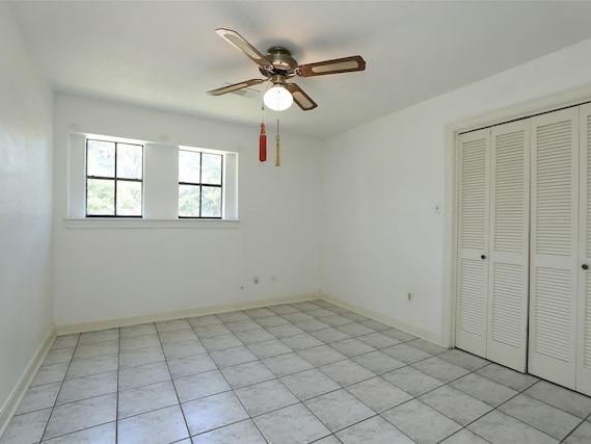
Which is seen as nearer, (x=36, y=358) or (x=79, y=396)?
(x=79, y=396)

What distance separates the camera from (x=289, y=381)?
98.9 inches

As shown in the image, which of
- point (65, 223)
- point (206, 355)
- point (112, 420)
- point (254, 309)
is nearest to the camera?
point (112, 420)

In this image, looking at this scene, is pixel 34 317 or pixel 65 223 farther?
pixel 65 223

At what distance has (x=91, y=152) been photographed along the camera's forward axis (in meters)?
3.80

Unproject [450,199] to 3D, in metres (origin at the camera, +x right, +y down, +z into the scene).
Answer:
(1.60, -0.24, 3.16)

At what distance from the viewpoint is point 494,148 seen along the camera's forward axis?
2.85 m

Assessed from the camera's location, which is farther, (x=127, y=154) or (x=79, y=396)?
(x=127, y=154)

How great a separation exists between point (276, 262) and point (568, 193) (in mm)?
3591

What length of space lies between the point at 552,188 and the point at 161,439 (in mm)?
3310

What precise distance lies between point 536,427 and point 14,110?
3992 mm

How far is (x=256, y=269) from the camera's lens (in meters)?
4.69

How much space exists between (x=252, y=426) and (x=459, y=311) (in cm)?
232

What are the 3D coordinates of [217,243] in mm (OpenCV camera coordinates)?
(-1083, 305, 4394)

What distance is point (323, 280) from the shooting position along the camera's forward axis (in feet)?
16.9

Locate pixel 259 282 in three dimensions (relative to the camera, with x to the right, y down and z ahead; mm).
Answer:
(-541, 908, 4710)

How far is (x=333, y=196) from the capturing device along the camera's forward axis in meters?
4.96

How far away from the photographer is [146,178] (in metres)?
4.00

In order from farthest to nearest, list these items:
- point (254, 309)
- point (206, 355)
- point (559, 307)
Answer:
point (254, 309) → point (206, 355) → point (559, 307)

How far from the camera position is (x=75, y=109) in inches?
140

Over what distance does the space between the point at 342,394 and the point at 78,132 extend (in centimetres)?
384

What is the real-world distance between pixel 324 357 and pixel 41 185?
10.1ft

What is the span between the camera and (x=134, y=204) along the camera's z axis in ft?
13.1
